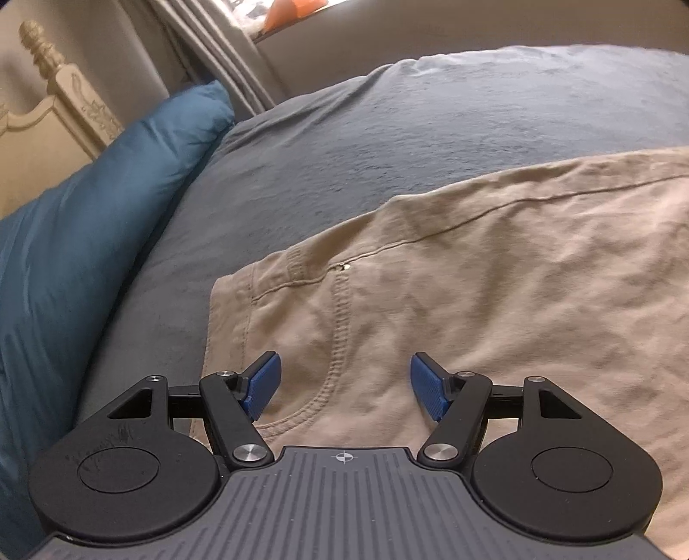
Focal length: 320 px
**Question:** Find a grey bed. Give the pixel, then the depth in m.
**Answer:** [388, 129], 0.300 m

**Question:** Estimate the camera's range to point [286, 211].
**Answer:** I'd say 0.281 m.

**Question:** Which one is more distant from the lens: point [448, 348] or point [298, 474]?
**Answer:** Point [448, 348], by depth.

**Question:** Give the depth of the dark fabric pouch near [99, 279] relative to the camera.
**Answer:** I don't see a dark fabric pouch.

